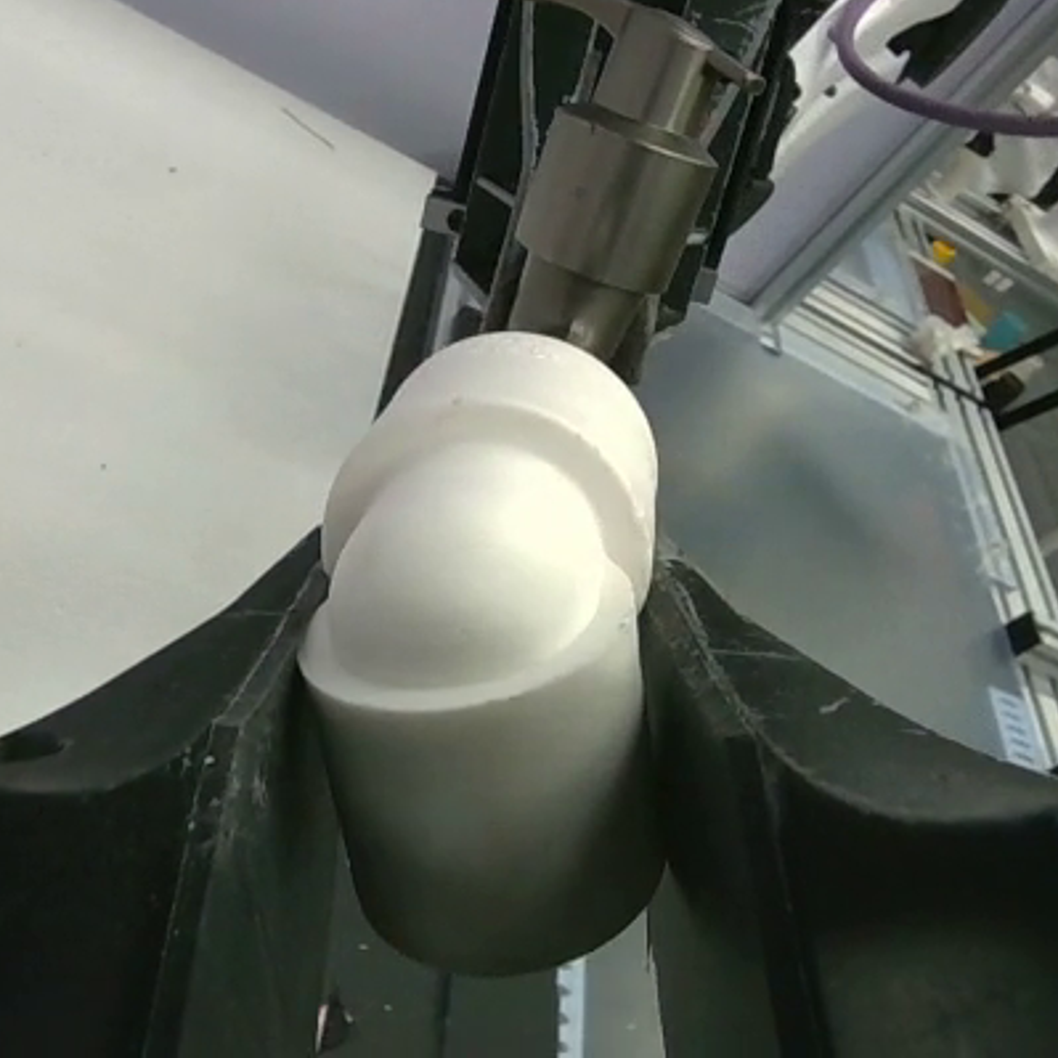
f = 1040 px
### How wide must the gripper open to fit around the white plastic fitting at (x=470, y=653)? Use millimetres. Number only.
33

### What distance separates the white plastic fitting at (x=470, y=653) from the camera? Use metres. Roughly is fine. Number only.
0.09

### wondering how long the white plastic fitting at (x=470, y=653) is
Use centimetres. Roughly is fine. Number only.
7

